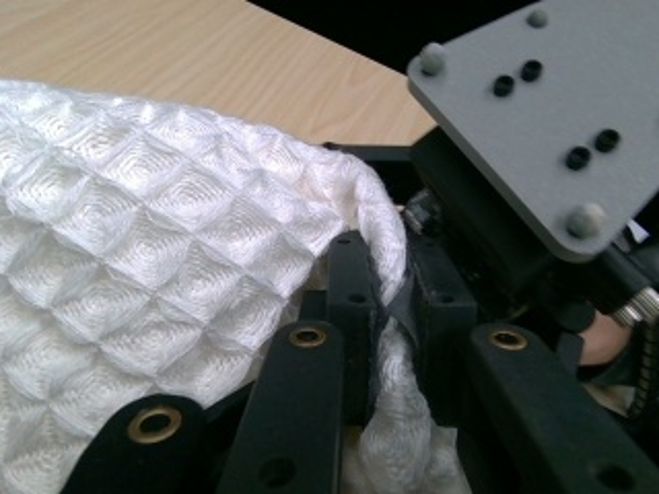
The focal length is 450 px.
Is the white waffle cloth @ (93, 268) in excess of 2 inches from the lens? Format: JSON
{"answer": true}
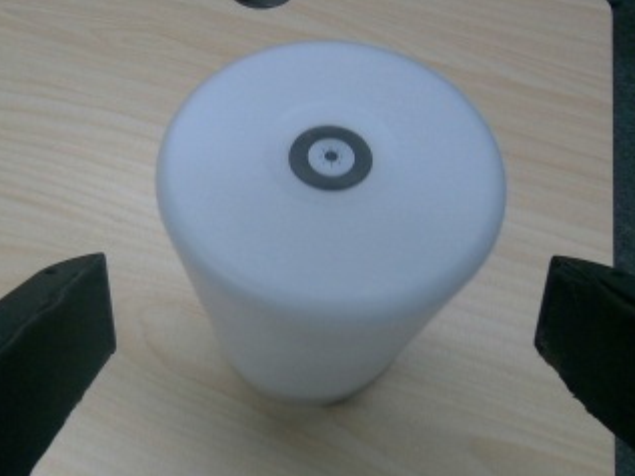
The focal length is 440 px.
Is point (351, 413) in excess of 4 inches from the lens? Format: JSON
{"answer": true}
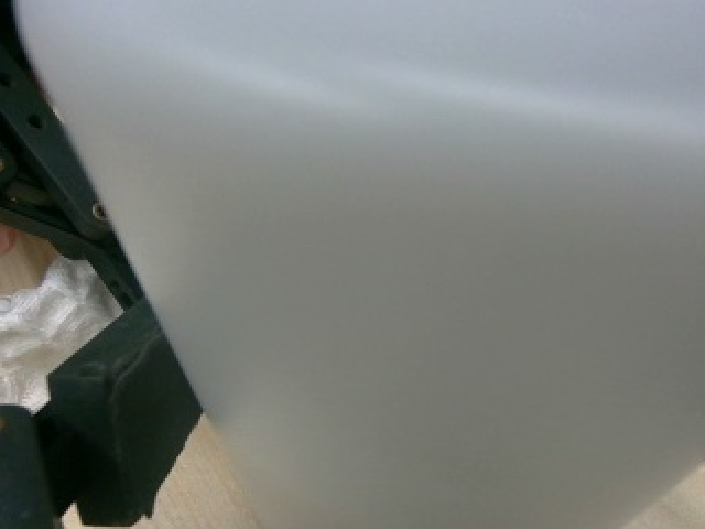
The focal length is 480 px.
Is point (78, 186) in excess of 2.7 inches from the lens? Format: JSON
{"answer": true}
